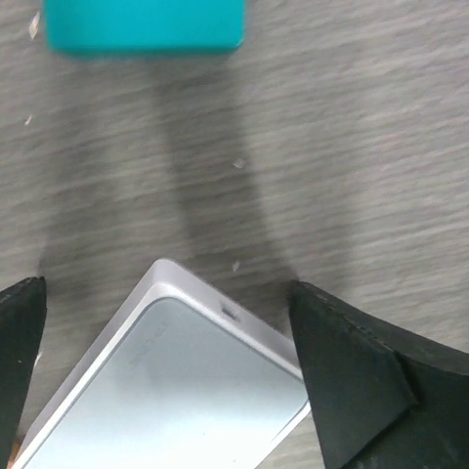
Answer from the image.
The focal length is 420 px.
Q1. Find the distance between the teal block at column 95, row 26 and the camera. In millimetres, please.
A1. 104 mm.

Q2. Which side would I find the teal block on relative to my fingers, left or right?
A2. Left.

